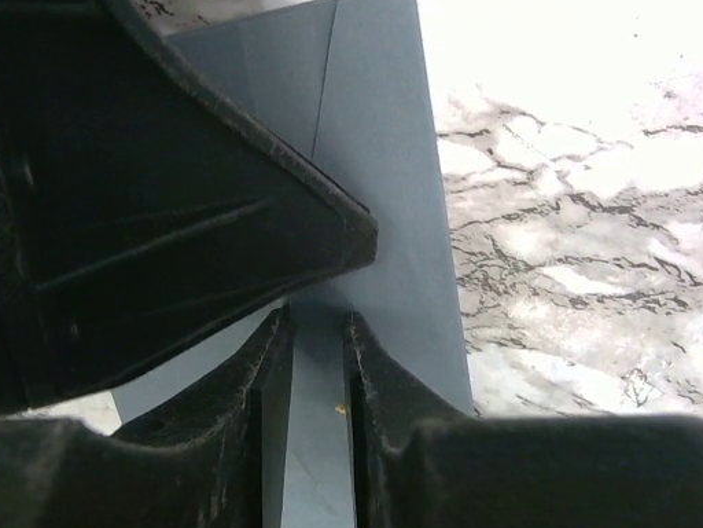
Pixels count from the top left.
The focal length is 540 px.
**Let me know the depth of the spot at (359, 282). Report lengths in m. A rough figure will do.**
0.15 m

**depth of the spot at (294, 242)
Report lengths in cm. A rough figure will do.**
12 cm

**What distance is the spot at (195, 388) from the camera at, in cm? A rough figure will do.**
9 cm

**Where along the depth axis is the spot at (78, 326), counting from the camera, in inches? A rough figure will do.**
4 in

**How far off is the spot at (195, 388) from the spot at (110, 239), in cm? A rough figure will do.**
3 cm

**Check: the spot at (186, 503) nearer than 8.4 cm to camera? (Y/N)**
Y

